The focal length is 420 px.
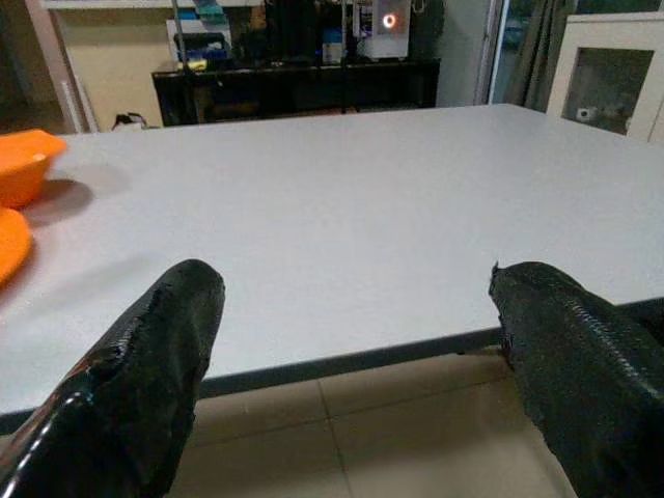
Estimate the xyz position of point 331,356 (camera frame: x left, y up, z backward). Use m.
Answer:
(-0.001, -0.066, -0.251)

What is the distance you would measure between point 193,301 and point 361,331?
0.650ft

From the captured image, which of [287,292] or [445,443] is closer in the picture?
[287,292]

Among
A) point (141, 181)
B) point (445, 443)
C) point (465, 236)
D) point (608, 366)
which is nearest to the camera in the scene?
point (608, 366)

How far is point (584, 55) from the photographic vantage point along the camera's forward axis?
1121mm

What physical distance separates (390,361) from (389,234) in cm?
15.0

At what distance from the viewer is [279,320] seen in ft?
0.927

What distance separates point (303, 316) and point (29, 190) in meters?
0.370

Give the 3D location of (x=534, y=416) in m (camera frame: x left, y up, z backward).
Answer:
(-0.041, -0.034, -0.084)

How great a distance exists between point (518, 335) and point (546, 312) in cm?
1.2

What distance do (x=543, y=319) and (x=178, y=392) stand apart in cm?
6.8

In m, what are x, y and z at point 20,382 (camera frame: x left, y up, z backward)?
(0.176, -0.078, -0.241)

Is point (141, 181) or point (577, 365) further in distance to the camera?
point (141, 181)

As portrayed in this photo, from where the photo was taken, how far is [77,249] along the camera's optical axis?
0.369 meters

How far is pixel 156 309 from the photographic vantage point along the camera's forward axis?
72 mm

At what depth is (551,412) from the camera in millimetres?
77

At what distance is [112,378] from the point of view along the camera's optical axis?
0.061 meters

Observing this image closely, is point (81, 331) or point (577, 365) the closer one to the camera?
point (577, 365)

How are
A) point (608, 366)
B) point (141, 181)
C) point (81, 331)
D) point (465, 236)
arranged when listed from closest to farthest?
point (608, 366) < point (81, 331) < point (465, 236) < point (141, 181)

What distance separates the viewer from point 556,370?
0.244 feet

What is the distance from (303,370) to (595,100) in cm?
124.4

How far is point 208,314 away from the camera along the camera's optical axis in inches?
3.56

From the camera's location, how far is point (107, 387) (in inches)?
2.37
